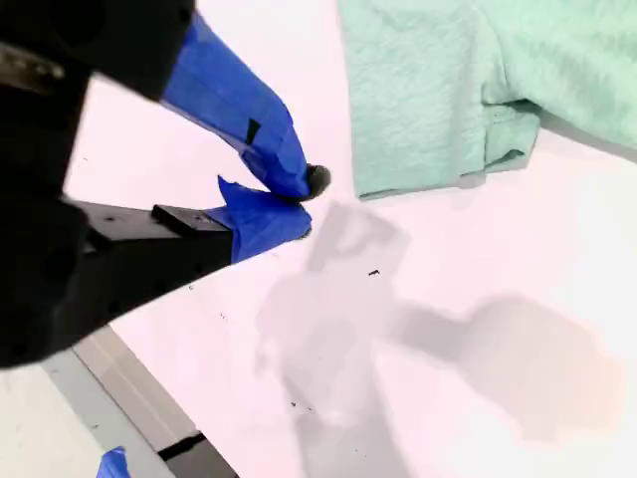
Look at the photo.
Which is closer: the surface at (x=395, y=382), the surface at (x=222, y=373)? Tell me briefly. It's the surface at (x=395, y=382).
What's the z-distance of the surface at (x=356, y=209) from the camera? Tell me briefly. Its depth is about 6.4 in.
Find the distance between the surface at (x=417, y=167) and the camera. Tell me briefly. The camera is 5.7 in from the surface at (x=417, y=167).
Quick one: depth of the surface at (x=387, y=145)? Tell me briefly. Looks like 5.9 in.
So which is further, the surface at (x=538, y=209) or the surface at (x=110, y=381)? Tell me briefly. The surface at (x=110, y=381), by depth.
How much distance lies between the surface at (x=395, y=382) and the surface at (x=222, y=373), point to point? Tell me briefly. I'd say 3.7 in.
